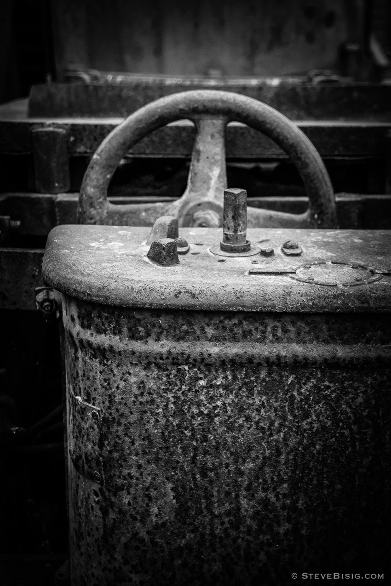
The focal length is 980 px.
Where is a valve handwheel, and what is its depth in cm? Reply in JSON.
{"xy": [206, 165], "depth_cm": 152.9}
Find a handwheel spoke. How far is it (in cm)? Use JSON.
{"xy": [204, 175], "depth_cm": 152.4}
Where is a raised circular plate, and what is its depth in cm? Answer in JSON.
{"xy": [336, 274], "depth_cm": 115.6}
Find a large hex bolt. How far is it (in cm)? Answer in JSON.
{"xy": [235, 221], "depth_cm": 123.0}
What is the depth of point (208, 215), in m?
1.451
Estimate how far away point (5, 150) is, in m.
1.720
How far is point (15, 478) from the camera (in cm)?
166.7
